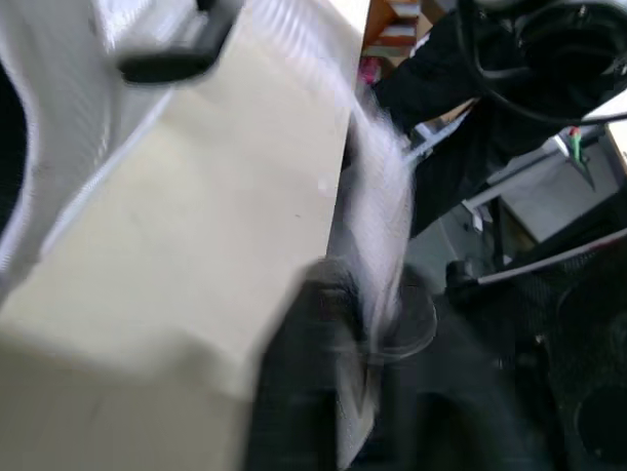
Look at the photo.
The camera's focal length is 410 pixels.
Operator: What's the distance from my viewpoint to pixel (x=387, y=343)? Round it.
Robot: 0.06 metres
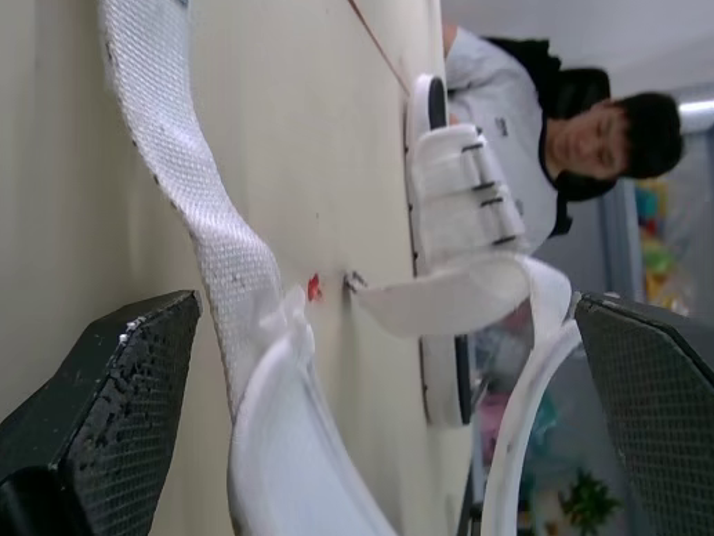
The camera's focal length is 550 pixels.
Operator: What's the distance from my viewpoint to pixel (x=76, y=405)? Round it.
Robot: 0.06 metres
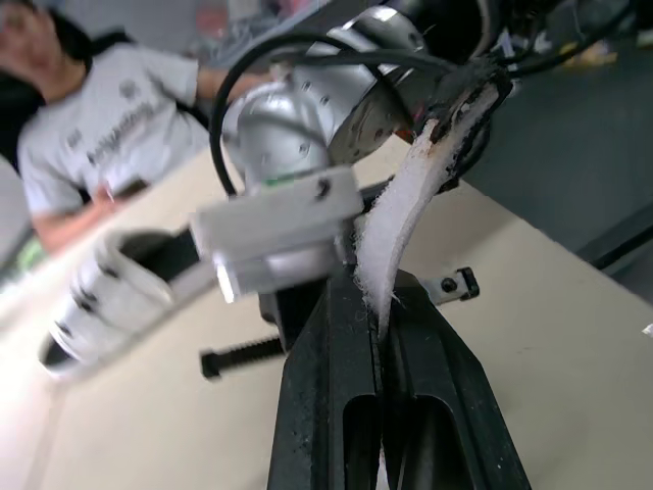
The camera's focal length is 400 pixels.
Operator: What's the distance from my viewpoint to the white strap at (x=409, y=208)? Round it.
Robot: 0.07 metres
